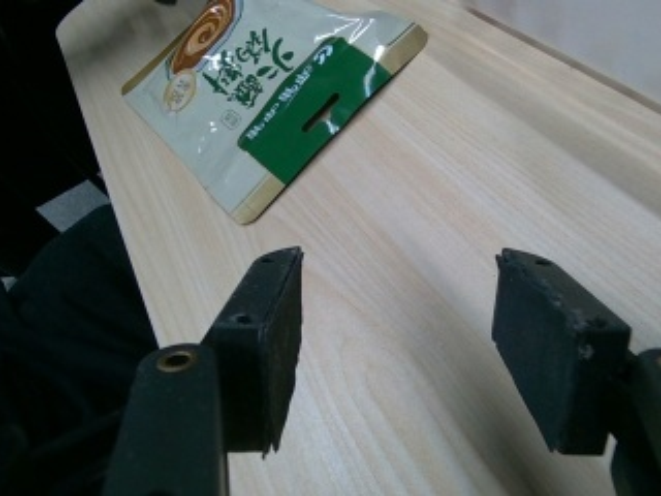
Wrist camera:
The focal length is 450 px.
How far off is the spot at pixel (639,466) from whoever took this picture?
A: 0.122 metres
B: 0.059 metres
C: 0.085 metres
=> B: 0.059 metres
please estimate depth for the spot at pixel (312,83)
A: 0.113 metres
B: 0.335 metres
C: 0.233 metres
D: 0.162 metres
=> C: 0.233 metres
Between the spot at pixel (649,172) and the spot at pixel (166,432), which is at greater depth?
A: the spot at pixel (649,172)
B: the spot at pixel (166,432)
=> A: the spot at pixel (649,172)
What's the camera's distance to the spot at pixel (558,218)?
A: 0.689 metres
B: 0.318 metres
C: 0.147 metres
D: 0.068 metres
=> C: 0.147 metres
Compute the depth of the spot at pixel (624,46) in camera coordinates.
A: 0.095 metres
B: 0.064 metres
C: 0.140 metres
D: 0.043 metres
=> C: 0.140 metres
Guess how far the spot at pixel (362,426) is from the lens.
A: 0.143 metres
B: 0.292 metres
=> A: 0.143 metres
